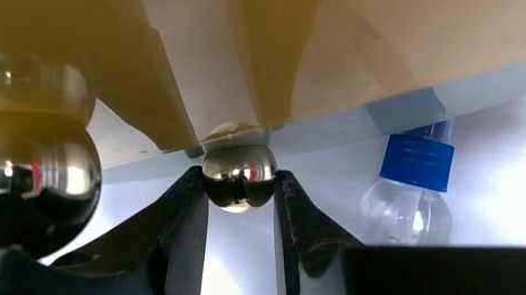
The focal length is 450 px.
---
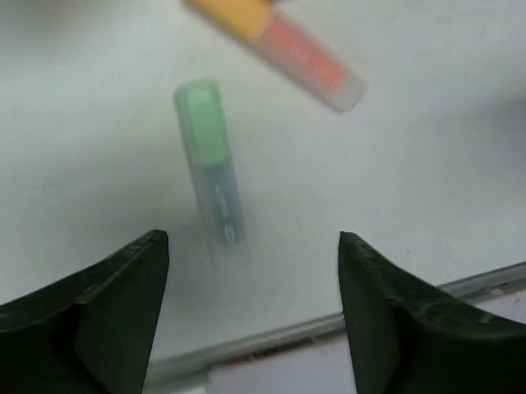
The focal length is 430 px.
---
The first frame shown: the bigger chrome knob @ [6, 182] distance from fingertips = 8 cm
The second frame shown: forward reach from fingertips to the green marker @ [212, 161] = 9 cm
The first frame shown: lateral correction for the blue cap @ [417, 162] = right 6 cm
